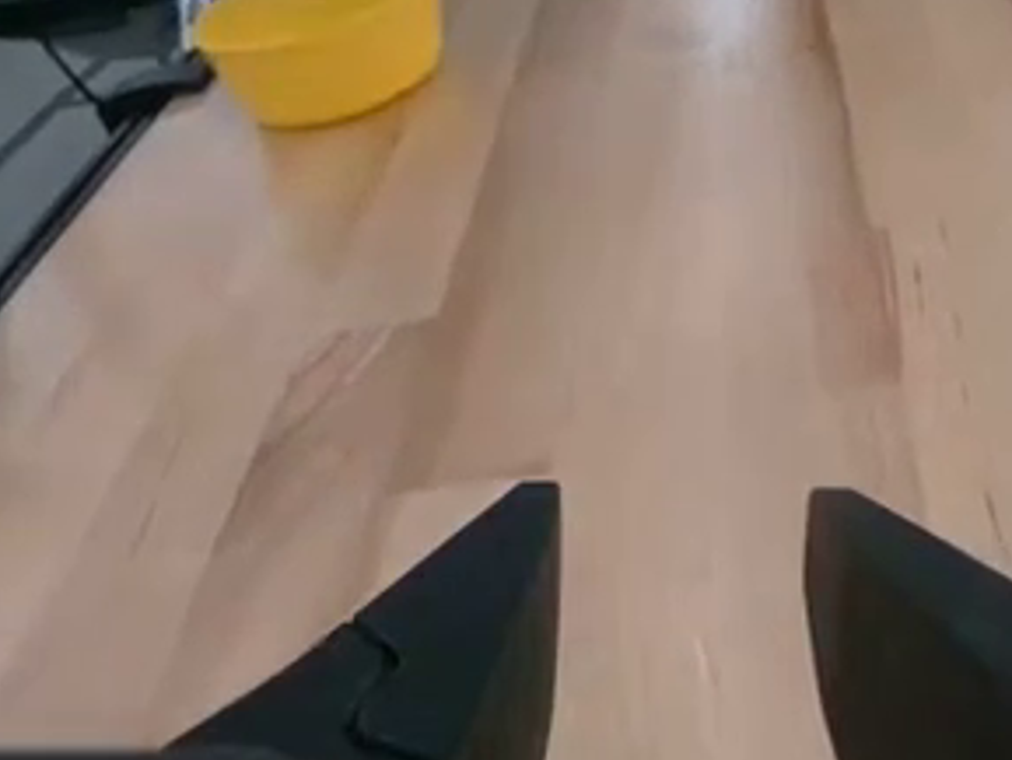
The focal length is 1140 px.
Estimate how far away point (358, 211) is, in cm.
44.9
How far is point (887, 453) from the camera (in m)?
0.279
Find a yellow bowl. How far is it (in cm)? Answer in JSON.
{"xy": [320, 40], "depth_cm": 49.6}
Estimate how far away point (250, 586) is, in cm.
29.4
